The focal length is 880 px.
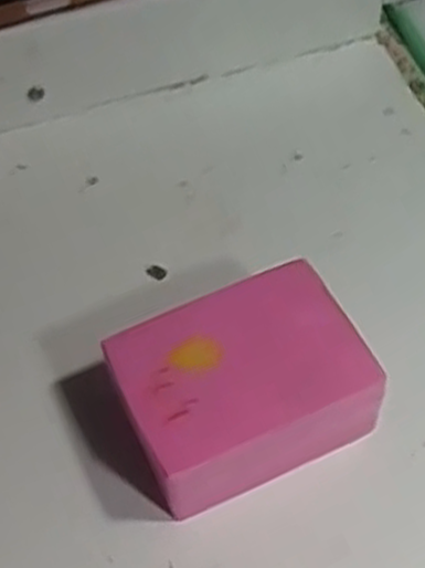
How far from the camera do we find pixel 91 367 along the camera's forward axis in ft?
0.995

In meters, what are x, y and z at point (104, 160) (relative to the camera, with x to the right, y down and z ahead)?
(-0.044, -0.049, 0.361)

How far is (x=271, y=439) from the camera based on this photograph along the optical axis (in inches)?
9.96

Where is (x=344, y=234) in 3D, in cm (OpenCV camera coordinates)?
(5.0, -1.8, 33.3)

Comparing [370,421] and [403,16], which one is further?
[403,16]

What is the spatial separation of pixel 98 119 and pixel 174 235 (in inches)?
2.82

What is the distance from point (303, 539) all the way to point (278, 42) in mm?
215

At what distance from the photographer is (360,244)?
0.330m

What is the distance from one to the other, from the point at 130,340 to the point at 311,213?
0.343 ft

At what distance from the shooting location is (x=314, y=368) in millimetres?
259

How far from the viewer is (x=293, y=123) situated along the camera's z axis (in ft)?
1.201

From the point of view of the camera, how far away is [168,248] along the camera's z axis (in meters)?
0.332

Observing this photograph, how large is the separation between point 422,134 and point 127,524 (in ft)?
0.649

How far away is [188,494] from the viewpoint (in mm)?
257

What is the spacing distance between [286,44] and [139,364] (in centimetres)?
18.2

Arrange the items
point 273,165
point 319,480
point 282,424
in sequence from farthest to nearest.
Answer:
1. point 273,165
2. point 319,480
3. point 282,424

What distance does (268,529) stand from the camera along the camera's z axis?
26.7cm

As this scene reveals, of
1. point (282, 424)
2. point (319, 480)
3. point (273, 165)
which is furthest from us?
point (273, 165)

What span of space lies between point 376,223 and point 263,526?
126 mm

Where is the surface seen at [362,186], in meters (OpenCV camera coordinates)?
(0.058, -0.037, 0.343)

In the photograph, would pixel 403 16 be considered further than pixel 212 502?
Yes

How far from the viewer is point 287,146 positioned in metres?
0.360

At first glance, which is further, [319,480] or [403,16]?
[403,16]
